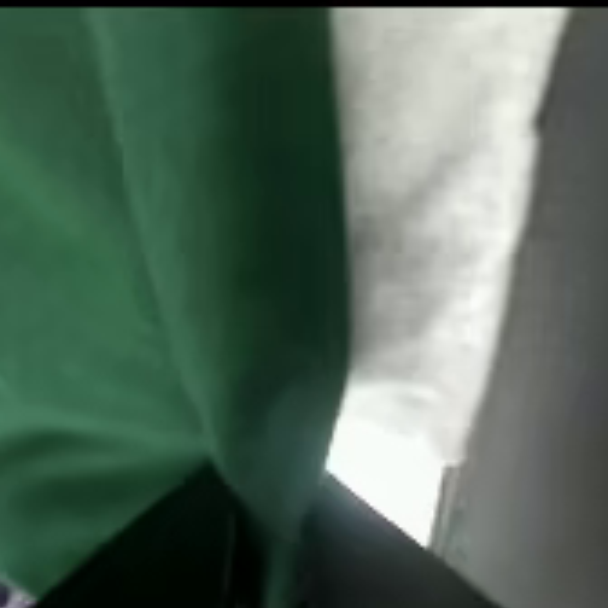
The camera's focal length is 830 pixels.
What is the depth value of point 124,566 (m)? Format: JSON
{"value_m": 0.11}
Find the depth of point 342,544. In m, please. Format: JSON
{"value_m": 0.12}
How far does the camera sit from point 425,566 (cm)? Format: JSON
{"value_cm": 11}
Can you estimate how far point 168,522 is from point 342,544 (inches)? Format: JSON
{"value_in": 1}
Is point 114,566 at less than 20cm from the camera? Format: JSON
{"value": true}
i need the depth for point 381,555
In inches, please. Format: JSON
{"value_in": 4}
